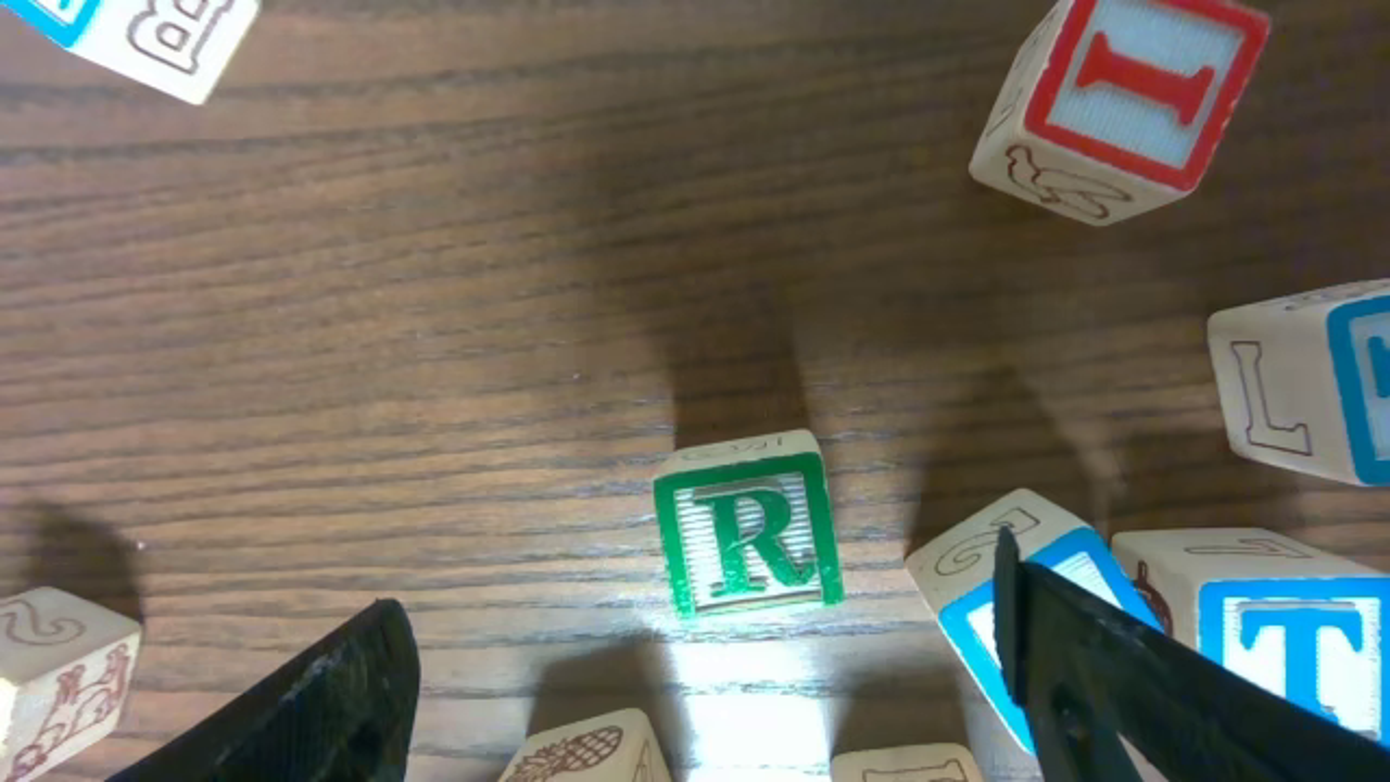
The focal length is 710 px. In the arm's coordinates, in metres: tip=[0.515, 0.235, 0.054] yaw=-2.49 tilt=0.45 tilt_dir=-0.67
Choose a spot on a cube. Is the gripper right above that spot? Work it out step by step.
Cube: at (746, 520)
Spot straight below the gripper: (707, 588)
Gap right in the picture ≈ 0.007 m
Gap up in the picture ≈ 0.012 m
Picture right, in the arm's axes = (cos(yaw), sin(yaw)) = (cos(-2.49), sin(-2.49)) = (-0.795, -0.606)
Picture up, in the arm's axes = (-sin(yaw), cos(yaw)) = (0.606, -0.795)
Move = gap right × picture right + gap up × picture up = 0.007 × (-0.795, -0.606) + 0.012 × (0.606, -0.795) = (0.002, -0.014) m
Goal = tip + move = (0.515, 0.235) + (0.002, -0.014) = (0.517, 0.221) m
Length of the move = √(0.002² + (-0.014)²) = 0.014 m
Lined up (within 0.02 m)? 0.014 < 0.02, so yes
